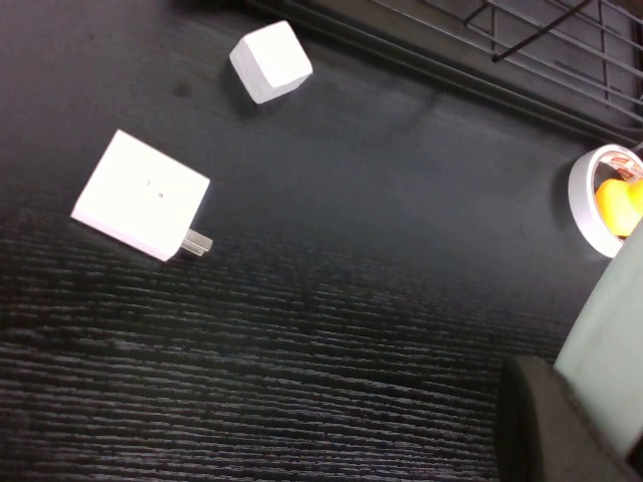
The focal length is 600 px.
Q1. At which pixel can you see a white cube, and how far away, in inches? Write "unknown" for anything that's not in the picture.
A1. (269,61), 14.7 inches

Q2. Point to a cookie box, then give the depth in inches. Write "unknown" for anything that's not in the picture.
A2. unknown

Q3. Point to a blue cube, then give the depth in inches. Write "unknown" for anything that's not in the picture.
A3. unknown

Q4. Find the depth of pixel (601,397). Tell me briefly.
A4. I'd say 3.7 inches.

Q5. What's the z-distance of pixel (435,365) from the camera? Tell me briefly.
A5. The depth is 16.1 inches.

